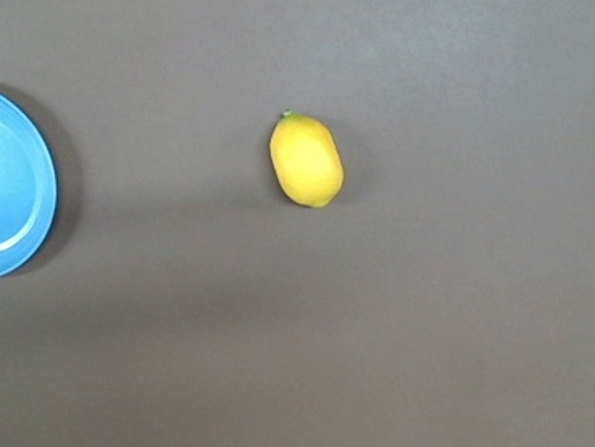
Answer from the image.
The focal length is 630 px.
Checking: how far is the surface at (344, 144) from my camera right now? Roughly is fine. 61 cm
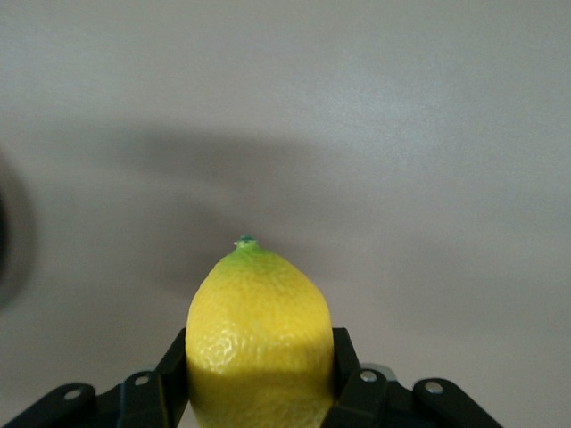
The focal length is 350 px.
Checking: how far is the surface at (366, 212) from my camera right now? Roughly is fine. 29 cm
